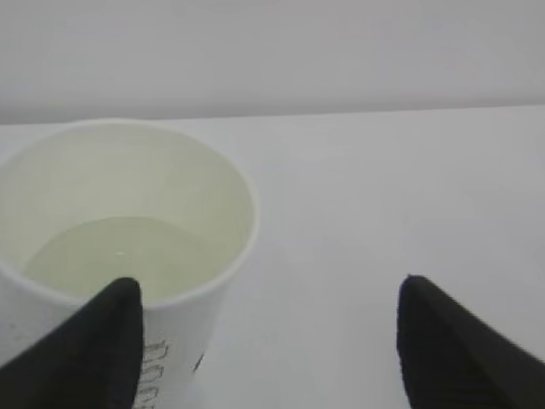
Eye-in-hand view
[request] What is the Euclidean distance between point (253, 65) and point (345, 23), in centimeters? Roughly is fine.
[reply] 9 cm
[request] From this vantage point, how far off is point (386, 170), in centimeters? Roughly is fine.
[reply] 42 cm
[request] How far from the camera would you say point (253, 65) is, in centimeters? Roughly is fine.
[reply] 44 cm
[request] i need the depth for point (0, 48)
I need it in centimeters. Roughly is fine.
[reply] 35 cm
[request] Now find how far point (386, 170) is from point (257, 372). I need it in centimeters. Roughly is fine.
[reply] 23 cm
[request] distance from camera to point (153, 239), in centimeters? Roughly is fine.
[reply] 20 cm
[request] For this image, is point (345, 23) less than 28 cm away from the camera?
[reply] No
